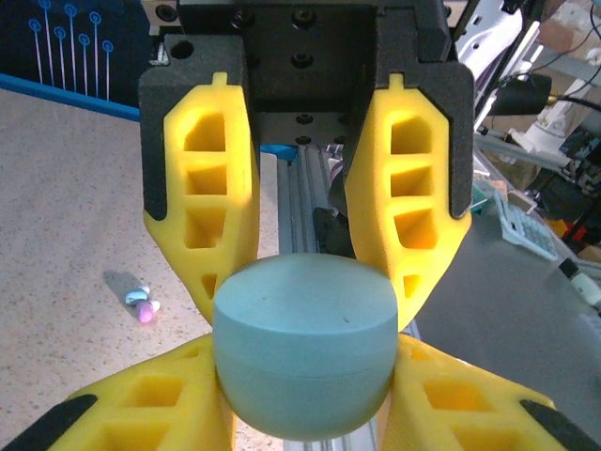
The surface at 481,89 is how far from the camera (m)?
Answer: Approximately 0.586 meters.
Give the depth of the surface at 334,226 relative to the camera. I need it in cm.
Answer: Approximately 51.4 centimeters.
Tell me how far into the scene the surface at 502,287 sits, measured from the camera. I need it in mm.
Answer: Approximately 581 millimeters.
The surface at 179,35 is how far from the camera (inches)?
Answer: Approximately 3.7 inches.
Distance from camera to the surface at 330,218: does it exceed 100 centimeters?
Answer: No.
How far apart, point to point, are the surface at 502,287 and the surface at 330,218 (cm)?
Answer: Approximately 30.1 centimeters.
